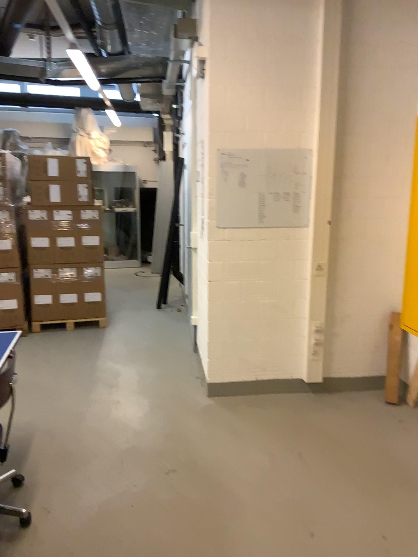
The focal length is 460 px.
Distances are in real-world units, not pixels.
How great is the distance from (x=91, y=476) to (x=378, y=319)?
7.63 feet

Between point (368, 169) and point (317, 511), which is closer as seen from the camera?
point (317, 511)

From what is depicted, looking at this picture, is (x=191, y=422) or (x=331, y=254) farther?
(x=331, y=254)

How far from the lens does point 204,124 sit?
3.18 meters

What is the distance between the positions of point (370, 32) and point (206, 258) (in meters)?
1.90

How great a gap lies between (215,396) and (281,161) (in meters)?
1.78

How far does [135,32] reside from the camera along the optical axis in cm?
455

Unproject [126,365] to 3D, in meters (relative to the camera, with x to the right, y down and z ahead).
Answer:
(-0.73, 0.83, 4.12)

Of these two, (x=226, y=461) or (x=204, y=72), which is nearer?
(x=226, y=461)

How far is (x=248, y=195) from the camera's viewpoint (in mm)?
3256

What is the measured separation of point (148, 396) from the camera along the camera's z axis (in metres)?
3.52

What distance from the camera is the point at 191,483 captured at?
2475mm

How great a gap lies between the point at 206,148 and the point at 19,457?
7.47 ft

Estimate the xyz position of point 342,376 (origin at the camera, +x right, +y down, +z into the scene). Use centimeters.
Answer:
(104, 81, 362)

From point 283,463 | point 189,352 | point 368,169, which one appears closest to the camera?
point 283,463

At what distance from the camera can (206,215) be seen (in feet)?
10.8

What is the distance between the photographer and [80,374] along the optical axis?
391 cm

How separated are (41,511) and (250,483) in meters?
1.06

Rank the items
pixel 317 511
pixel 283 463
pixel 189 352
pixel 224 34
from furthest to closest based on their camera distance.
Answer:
pixel 189 352 → pixel 224 34 → pixel 283 463 → pixel 317 511

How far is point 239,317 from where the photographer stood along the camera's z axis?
341 centimetres

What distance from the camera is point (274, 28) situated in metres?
3.07

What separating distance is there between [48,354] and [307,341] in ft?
7.97

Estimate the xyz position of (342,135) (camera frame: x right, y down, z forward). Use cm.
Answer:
(94, -97, 327)
